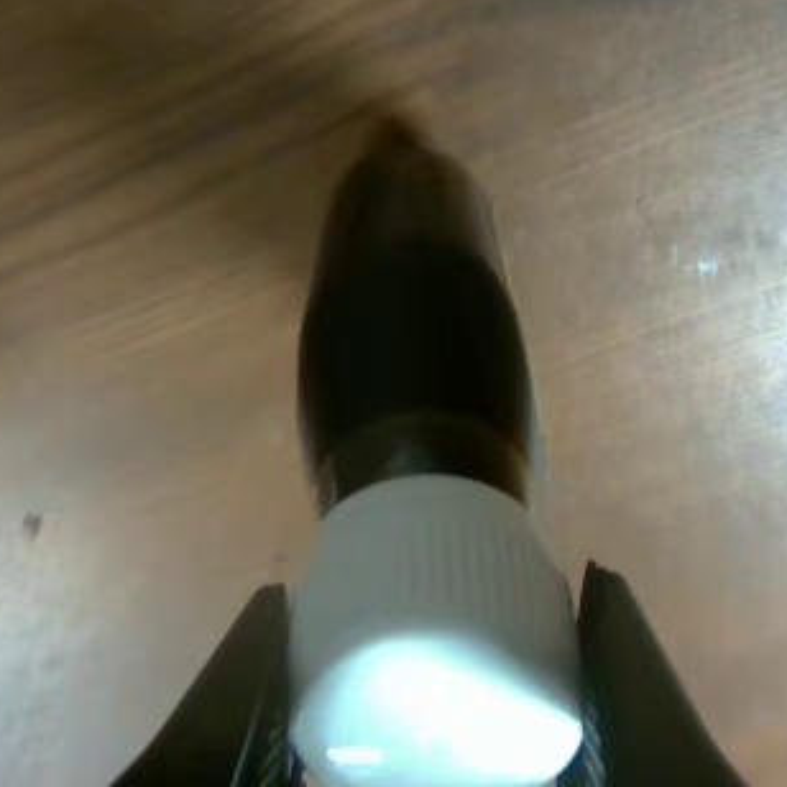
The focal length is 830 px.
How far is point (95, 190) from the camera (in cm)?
17.9
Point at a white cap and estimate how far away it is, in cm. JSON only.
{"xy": [433, 634], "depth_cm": 7.2}
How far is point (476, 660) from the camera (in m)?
0.071
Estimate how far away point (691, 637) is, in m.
0.242
